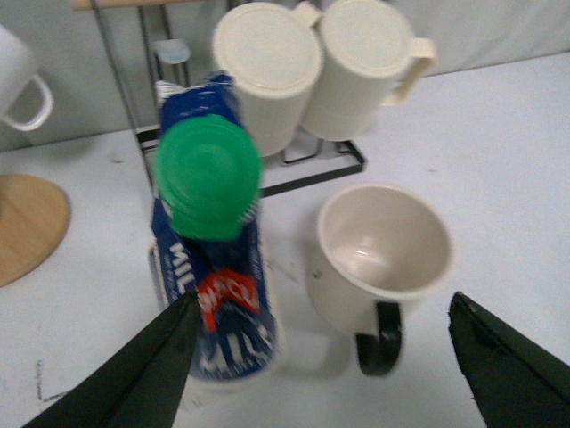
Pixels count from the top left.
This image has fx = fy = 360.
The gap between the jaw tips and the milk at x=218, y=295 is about 3.9 cm.
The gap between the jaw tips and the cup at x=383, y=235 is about 21.2 cm.
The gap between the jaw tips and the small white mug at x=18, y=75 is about 27.0 cm.
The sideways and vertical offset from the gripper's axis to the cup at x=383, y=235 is 7.5 cm to the right and 9.3 cm down.
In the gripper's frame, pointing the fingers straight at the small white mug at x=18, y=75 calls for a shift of 19.4 cm to the left and 3.3 cm up.
